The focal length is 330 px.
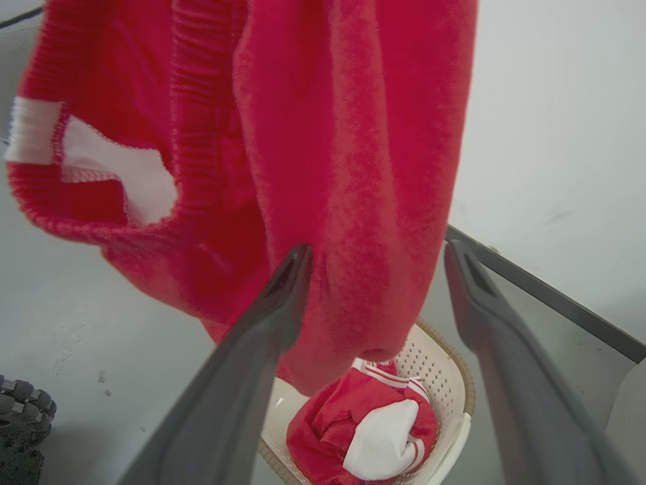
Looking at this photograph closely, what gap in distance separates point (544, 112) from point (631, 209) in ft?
0.603

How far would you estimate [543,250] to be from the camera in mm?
544

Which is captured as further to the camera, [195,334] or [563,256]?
[195,334]

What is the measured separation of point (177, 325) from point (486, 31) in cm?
71.7

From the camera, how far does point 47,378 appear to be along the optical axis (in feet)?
1.854

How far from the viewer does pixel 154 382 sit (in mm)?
556

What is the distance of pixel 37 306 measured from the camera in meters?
0.660

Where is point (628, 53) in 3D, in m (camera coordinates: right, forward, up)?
(0.363, 0.346, 0.227)

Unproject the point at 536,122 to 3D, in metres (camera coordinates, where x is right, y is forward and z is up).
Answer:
(0.324, 0.468, 0.182)

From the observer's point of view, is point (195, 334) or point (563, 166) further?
point (195, 334)

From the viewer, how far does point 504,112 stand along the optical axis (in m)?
0.502

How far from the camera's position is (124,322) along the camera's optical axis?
0.643 metres

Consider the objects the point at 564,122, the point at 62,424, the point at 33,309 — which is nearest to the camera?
the point at 564,122

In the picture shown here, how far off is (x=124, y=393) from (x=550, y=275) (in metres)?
0.734

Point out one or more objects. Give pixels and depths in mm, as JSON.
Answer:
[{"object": "basket", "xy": [441, 366], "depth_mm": 394}]

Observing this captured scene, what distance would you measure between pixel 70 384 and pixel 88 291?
0.192 metres

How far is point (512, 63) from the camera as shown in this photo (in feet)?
1.517

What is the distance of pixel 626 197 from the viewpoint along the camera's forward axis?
1.334ft
